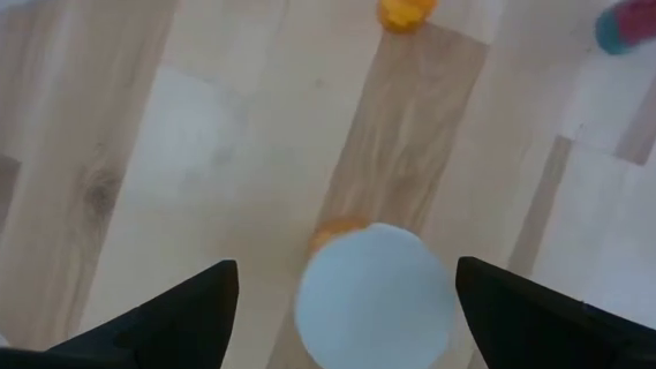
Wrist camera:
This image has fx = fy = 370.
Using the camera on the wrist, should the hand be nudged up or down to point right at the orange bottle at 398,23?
up
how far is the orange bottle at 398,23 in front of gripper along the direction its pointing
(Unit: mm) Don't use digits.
seventy-three millimetres
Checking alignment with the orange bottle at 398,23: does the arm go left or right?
right
